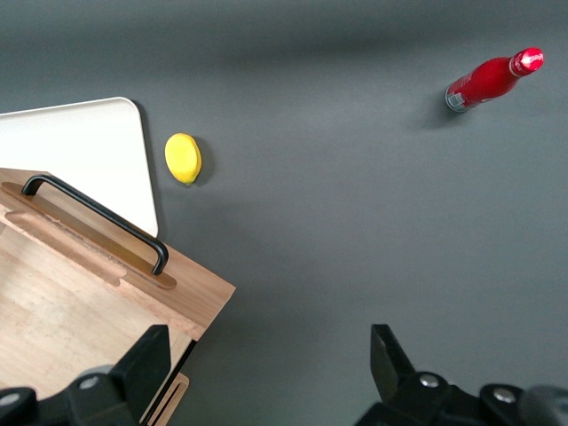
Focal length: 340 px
[request] Say whether the black handle at (34,182) is less than 20 centimetres from the pincer tips.
[reply] no
